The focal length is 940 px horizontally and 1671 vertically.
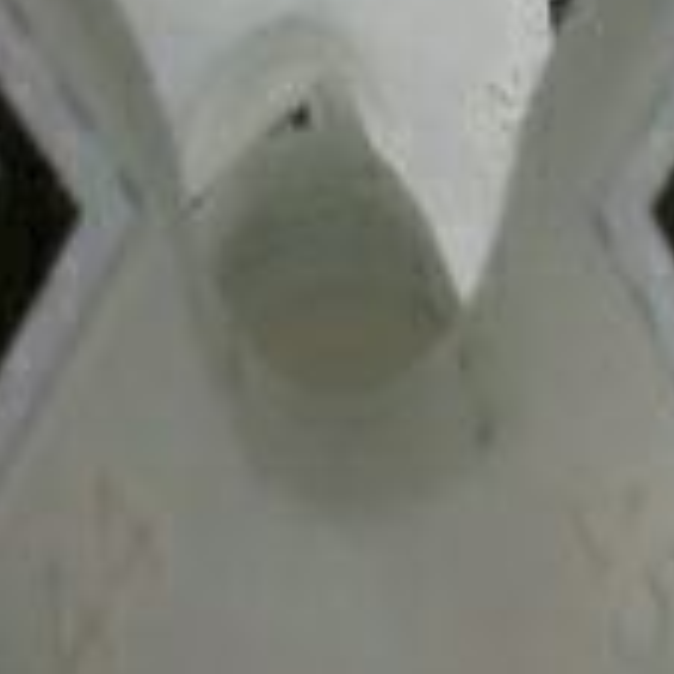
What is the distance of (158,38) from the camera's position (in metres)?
0.173

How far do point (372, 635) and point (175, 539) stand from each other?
0.014 m

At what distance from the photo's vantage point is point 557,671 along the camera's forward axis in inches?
2.72

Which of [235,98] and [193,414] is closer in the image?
[193,414]

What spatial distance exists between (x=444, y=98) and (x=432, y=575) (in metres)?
0.119

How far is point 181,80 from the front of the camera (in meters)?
0.175

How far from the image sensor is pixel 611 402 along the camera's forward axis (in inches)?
2.49

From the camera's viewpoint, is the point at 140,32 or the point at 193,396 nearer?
the point at 193,396

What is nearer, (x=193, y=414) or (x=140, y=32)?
(x=193, y=414)

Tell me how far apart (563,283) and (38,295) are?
0.033 meters

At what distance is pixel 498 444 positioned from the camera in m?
0.065

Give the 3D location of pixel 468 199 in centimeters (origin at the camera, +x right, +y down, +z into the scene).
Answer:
(2.5, -1.5, 18.4)

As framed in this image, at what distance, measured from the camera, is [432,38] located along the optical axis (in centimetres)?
17.8

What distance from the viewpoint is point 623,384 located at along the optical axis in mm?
63

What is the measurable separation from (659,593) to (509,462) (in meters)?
0.012

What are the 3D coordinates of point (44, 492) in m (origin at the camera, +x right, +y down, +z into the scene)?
(-0.019, 0.006, 0.061)

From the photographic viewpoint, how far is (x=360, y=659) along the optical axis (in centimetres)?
6.8

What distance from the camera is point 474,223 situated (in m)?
0.185

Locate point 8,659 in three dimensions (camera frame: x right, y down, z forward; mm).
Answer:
(-22, 12, 64)

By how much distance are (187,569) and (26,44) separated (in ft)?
0.075
